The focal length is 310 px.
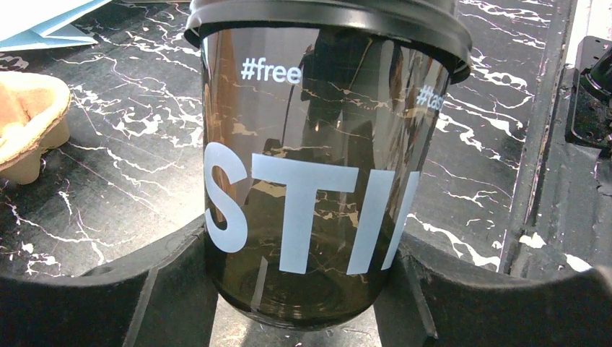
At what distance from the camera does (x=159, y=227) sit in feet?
0.781

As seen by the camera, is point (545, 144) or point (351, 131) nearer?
point (351, 131)

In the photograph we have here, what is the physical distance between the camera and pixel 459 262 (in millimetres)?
82

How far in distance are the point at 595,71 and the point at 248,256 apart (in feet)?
1.408

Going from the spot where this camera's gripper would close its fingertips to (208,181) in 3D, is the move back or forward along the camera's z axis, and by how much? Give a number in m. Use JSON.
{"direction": "back", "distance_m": 0.056}

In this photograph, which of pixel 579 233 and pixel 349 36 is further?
pixel 579 233

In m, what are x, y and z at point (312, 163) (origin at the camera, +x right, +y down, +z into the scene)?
(0.003, -0.003, 0.075)

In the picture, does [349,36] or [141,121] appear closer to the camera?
[349,36]

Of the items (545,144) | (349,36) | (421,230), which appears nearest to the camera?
(349,36)

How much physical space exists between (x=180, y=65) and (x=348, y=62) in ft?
1.095

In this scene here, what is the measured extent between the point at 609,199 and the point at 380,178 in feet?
1.005

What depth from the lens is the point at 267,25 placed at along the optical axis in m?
0.067

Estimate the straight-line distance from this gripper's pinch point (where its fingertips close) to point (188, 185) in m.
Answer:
0.144

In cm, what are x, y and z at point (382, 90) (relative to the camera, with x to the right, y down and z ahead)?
(1.9, -2.0, 7.1)

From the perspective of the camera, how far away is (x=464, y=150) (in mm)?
289

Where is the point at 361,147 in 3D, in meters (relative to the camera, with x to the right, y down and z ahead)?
(0.015, -0.007, 0.075)

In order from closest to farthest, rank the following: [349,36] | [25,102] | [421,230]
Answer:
[349,36]
[421,230]
[25,102]

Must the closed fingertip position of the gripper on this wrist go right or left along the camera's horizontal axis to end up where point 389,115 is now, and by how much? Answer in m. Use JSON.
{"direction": "right", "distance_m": 0.023}

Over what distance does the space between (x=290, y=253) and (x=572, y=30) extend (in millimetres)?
540

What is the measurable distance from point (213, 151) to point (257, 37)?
0.111 feet

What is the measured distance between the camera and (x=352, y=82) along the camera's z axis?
0.069m

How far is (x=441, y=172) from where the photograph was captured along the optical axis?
0.897 feet

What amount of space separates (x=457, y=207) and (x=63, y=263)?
30.2 centimetres

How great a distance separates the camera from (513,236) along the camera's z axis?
24.3 centimetres

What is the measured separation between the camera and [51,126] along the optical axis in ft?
0.781

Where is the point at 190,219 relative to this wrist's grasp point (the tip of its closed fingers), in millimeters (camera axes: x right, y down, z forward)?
(-83, 16, 93)

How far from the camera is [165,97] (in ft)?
1.046
